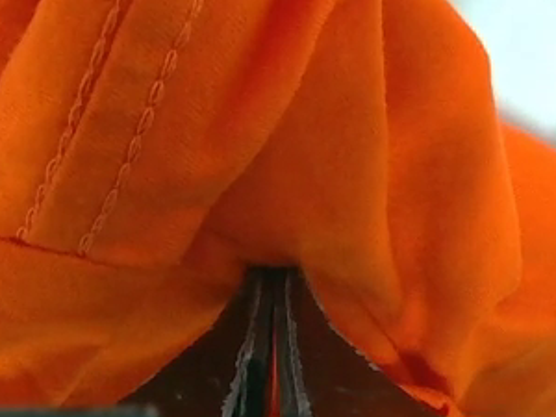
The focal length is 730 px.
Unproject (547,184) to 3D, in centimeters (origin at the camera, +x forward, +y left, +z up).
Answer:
(16.8, -6.3, 0.6)

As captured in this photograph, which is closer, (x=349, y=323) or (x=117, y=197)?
(x=117, y=197)

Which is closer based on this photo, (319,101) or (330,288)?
(319,101)

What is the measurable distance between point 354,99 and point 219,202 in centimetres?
2.9

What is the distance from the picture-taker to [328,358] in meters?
0.096

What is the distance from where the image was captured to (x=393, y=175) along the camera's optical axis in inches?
5.46

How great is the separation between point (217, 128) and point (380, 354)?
0.081 metres

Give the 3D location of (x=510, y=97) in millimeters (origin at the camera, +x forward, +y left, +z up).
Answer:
(157, -51, 24)

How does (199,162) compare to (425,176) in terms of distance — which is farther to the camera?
(425,176)

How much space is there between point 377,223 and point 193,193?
0.130 feet

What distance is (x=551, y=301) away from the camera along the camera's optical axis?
18.1 cm

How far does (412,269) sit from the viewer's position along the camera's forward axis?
0.153 meters

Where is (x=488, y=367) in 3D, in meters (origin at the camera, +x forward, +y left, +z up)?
(0.191, -0.055, -0.042)

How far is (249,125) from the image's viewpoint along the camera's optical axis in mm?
112

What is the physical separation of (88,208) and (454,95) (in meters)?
0.067

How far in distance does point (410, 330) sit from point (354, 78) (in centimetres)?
7.0

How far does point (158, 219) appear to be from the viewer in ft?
0.376

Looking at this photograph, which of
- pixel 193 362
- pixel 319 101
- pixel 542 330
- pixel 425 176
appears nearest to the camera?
pixel 193 362

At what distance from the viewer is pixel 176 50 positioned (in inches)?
3.86

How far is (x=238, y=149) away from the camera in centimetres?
11.3

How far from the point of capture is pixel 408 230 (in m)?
0.147

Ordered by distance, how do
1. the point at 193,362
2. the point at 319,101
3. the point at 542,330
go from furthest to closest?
the point at 542,330, the point at 319,101, the point at 193,362

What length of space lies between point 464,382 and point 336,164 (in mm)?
89
